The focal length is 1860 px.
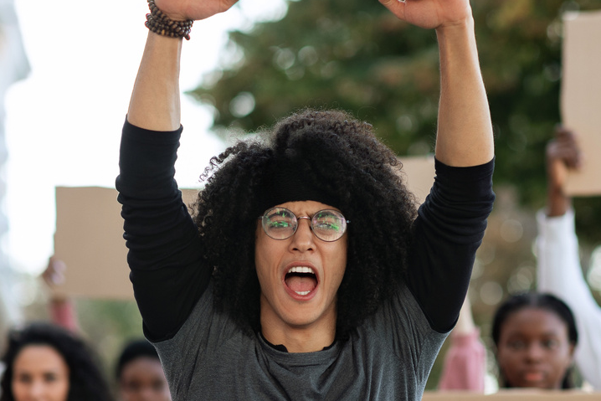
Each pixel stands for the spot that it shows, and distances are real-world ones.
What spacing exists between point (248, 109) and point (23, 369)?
1049cm

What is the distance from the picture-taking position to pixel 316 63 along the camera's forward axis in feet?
54.2

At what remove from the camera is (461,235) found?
148 inches

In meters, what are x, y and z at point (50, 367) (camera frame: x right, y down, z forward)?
(-0.93, 0.62, 6.94)

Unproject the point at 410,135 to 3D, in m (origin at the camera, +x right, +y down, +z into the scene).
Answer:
(0.91, -0.54, 15.43)

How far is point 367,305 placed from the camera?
158 inches

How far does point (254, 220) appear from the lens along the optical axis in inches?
163

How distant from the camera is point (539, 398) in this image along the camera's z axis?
5398 millimetres

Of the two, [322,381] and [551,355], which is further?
[551,355]

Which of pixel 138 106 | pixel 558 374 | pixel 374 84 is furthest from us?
pixel 374 84

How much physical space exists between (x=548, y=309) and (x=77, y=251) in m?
1.70

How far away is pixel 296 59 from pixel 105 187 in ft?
33.1

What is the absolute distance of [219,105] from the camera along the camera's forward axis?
1741 centimetres

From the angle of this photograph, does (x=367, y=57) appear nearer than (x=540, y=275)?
No

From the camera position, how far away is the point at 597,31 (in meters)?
7.07

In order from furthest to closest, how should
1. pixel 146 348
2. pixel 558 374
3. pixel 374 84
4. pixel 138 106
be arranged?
pixel 374 84 → pixel 146 348 → pixel 558 374 → pixel 138 106

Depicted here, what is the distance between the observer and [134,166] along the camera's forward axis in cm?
360

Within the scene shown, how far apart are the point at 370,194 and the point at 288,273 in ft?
1.15

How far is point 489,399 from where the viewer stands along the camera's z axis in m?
5.44

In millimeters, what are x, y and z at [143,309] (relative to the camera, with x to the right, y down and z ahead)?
(-312, 216, 3703)

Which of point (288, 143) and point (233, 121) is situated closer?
point (288, 143)

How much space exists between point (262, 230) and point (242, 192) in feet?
0.51

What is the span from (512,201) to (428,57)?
16.4 feet
